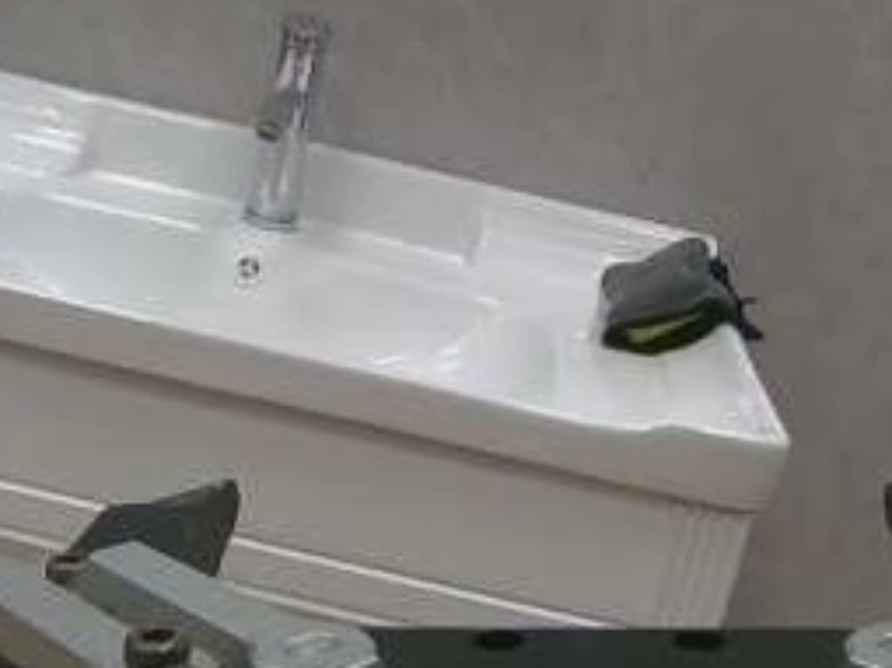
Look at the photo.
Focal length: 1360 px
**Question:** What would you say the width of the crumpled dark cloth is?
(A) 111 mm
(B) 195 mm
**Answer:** A

